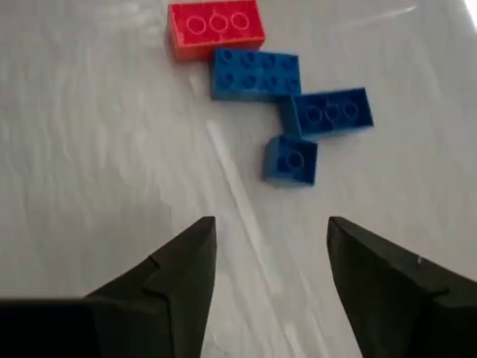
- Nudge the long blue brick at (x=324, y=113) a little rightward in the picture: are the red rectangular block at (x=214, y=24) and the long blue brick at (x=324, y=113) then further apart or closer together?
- further apart
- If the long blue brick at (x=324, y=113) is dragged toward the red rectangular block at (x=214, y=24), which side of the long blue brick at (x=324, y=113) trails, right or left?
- right
